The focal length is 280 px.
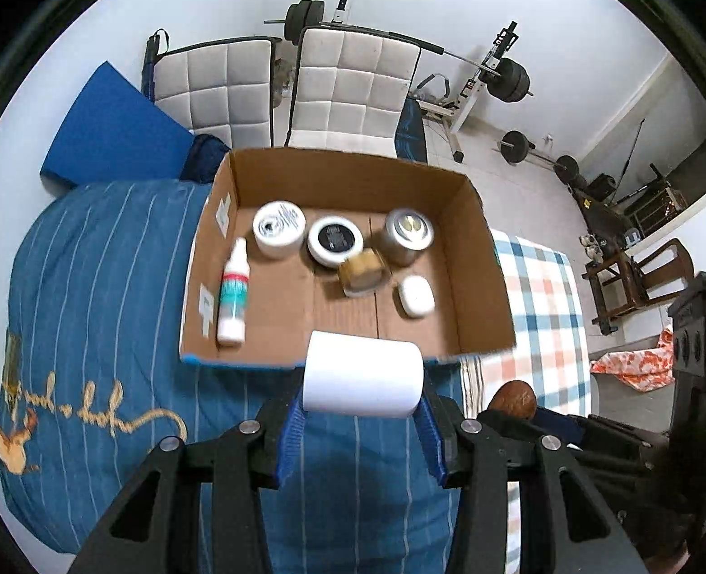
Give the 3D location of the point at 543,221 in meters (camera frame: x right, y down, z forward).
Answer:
(1.400, -0.498, 1.662)

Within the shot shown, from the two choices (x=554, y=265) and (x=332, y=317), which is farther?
(x=554, y=265)

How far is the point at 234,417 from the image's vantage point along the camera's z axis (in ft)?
0.903

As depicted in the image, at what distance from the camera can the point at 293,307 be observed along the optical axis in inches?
13.31

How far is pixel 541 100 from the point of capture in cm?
147.5

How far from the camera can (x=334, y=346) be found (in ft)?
0.321

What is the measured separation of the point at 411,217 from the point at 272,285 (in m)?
0.202

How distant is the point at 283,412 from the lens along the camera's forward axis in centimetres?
7.9

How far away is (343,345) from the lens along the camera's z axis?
3.90 inches

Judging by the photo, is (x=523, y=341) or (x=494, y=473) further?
(x=523, y=341)

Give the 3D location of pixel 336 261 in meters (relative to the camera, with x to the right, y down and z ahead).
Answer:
(-0.021, -0.032, 0.343)

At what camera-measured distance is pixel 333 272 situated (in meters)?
0.367

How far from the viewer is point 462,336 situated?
358 mm

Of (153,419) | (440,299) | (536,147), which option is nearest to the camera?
(153,419)

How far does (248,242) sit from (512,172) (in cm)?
219.1

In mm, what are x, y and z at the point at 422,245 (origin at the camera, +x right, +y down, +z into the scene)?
(90, -54, 349)

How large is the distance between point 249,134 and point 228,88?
0.179 meters

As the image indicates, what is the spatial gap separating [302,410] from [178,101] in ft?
2.986

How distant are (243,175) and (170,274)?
0.539 ft

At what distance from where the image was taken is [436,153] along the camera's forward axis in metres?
1.636

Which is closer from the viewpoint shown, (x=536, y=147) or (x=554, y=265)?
(x=554, y=265)

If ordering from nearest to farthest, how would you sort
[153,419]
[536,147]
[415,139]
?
[153,419]
[415,139]
[536,147]

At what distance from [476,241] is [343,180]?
19.5 centimetres
